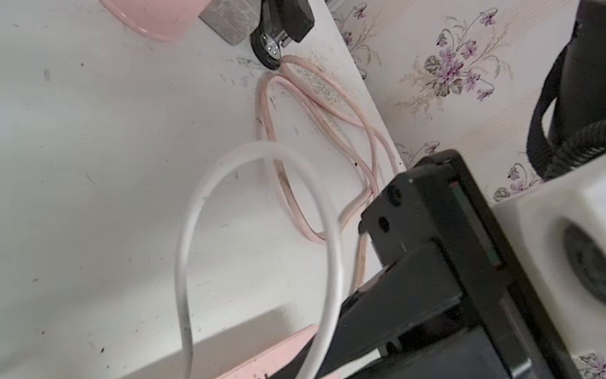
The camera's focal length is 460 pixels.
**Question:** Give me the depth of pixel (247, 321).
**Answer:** Its depth is about 30.6 cm.

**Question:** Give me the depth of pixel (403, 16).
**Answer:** Its depth is about 72.9 cm.

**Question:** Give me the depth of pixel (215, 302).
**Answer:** Its depth is about 29.4 cm.

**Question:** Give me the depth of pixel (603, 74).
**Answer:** Its depth is about 17.1 cm.

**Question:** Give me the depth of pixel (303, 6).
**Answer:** Its depth is about 46.6 cm.

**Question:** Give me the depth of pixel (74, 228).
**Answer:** Its depth is about 24.5 cm.

